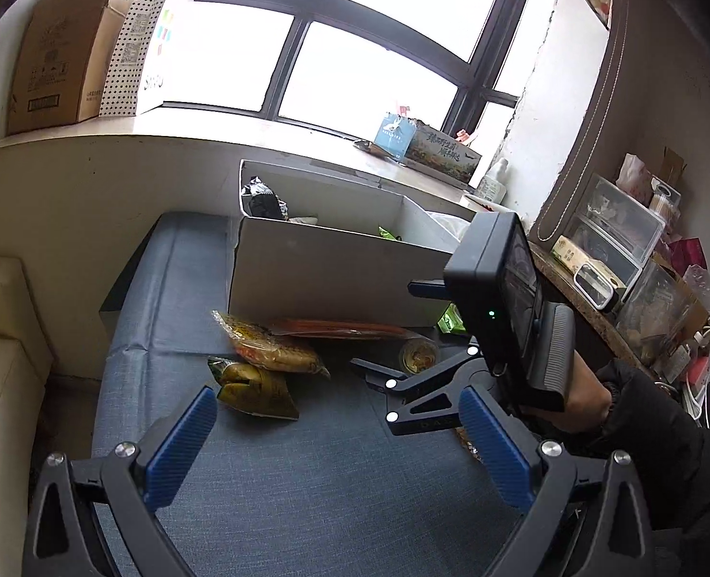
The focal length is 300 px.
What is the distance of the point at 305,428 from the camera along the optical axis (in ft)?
0.728

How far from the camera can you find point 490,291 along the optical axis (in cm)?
13.1

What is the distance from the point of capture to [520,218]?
0.810m

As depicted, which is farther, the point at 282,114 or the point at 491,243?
the point at 282,114

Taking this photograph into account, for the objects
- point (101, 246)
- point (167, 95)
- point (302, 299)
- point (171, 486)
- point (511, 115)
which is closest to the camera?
point (171, 486)

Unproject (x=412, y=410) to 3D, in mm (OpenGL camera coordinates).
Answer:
(39, -80, -180)

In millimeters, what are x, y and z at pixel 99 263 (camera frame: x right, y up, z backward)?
(-493, 57, -411)

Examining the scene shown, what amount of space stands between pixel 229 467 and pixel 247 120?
84.6 cm

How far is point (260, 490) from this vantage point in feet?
0.541

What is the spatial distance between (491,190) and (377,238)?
775mm

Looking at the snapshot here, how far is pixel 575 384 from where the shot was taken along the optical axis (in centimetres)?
15.8

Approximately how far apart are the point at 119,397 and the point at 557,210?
3.466ft

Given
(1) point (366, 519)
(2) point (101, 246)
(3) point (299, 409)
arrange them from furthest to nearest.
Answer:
(2) point (101, 246)
(3) point (299, 409)
(1) point (366, 519)

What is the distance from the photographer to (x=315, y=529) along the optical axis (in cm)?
15.4

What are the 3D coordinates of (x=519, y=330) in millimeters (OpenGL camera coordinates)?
(91, -22, -143)

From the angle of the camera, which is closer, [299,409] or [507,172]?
[299,409]

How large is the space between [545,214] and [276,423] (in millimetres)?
907

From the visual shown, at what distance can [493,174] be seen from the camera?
862mm

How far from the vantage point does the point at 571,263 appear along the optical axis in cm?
71.1

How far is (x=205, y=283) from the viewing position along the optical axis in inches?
12.44

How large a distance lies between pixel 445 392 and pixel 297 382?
139 mm

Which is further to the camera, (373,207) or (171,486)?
(373,207)

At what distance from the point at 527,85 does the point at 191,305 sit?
118.4cm
